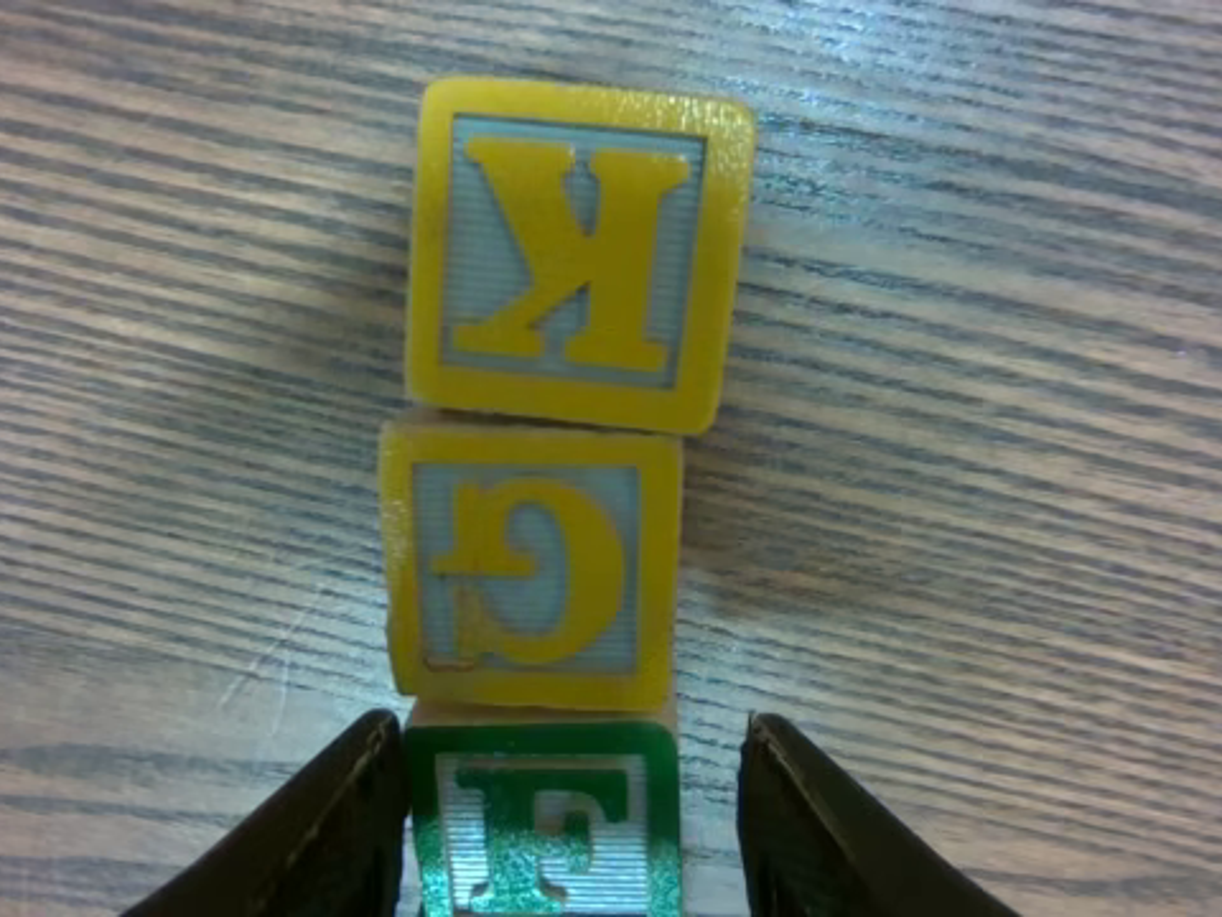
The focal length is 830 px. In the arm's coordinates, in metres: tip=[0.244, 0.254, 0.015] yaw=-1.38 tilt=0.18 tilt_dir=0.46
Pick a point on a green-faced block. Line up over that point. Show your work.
Green-faced block: pixel (543, 798)
Spot straight below the gripper: (566, 758)
Error right in the picture ≈ -0.002 m
Error up in the picture ≈ 0.000 m
Picture right, in the arm's axes = (cos(yaw), sin(yaw)) = (cos(-1.38), sin(-1.38)) = (0.190, -0.982)
Picture up, in the arm's axes = (-sin(yaw), cos(yaw)) = (0.982, 0.190)
Move = error right × picture right + error up × picture up = -0.002 × (0.190, -0.982) + 0.000 × (0.982, 0.190) = (0.000, 0.002) m
New position = tip + move = (0.244, 0.254) + (0.000, 0.002) = (0.244, 0.256) m
Length of the move = √(0.000² + 0.002²) = 0.002 m
Already lined up (within 0.02 m)? 0.002 < 0.02, so yes
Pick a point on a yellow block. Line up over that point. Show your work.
Yellow block: pixel (528, 508)
Spot straight below the gripper: (566, 758)
Error right in the picture ≈ -0.004 m
Error up in the picture ≈ 0.032 m
Picture right, in the arm's axes = (cos(yaw), sin(yaw)) = (cos(-1.38), sin(-1.38)) = (0.190, -0.982)
Picture up, in the arm's axes = (-sin(yaw), cos(yaw)) = (0.982, 0.190)
Move = error right × picture right + error up × picture up = -0.004 × (0.190, -0.982) + 0.032 × (0.982, 0.190) = (0.031, 0.010) m
New position = tip + move = (0.244, 0.254) + (0.031, 0.010) = (0.275, 0.264) m
Length of the move = √(0.031² + 0.010²) = 0.033 m
Already lined up (within 0.02 m)? 0.033 ≥ 0.02, so no
